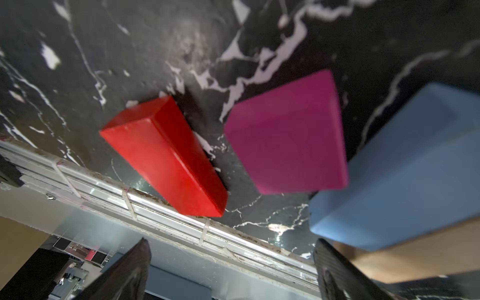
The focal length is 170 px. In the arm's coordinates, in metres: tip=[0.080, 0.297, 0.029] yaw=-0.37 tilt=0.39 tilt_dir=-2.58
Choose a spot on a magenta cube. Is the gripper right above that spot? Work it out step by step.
Magenta cube: pixel (284, 131)
Going straight down, the gripper lands at: (242, 210)
Gap right in the image ≈ 0.011 m
Gap up in the image ≈ 0.076 m
Image right, in the arm's axes = (cos(yaw), sin(yaw)) = (cos(-0.37), sin(-0.37)) = (0.932, -0.362)
Image up, in the arm's axes = (-sin(yaw), cos(yaw)) = (0.362, 0.932)
Move = gap right × image right + gap up × image up = 0.011 × (0.932, -0.362) + 0.076 × (0.362, 0.932) = (0.038, 0.067) m
Goal = tip + move = (0.080, 0.297) + (0.038, 0.067) = (0.118, 0.364) m
Length of the move = √(0.038² + 0.067²) = 0.077 m
Lined up (within 0.02 m)? 0.077 ≥ 0.02, so no
